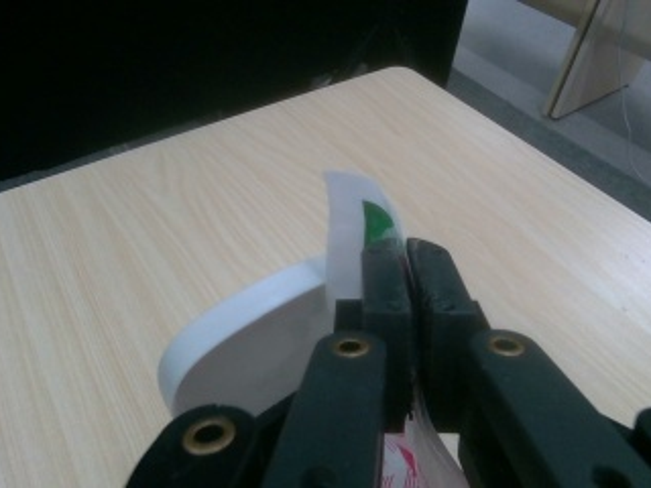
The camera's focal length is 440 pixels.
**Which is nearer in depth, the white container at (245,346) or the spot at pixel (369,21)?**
The white container at (245,346).

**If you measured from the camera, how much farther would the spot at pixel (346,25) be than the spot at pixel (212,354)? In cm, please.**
95.7 centimeters.

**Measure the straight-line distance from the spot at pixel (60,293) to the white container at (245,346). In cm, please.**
27.3 centimeters.

